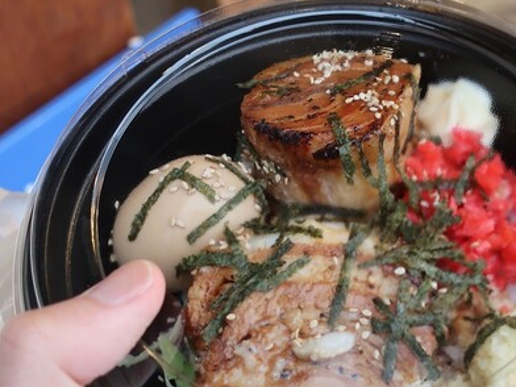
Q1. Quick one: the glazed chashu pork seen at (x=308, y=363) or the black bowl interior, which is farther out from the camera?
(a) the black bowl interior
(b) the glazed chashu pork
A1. a

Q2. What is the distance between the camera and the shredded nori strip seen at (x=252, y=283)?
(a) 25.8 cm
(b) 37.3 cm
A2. a

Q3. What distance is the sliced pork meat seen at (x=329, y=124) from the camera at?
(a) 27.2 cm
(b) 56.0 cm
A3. a

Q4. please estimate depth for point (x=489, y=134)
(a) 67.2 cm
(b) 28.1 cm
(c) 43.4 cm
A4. b

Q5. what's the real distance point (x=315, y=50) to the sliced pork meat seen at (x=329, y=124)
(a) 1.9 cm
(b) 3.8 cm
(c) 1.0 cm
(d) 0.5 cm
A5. b

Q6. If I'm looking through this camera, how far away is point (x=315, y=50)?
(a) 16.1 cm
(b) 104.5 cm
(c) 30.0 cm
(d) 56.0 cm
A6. c

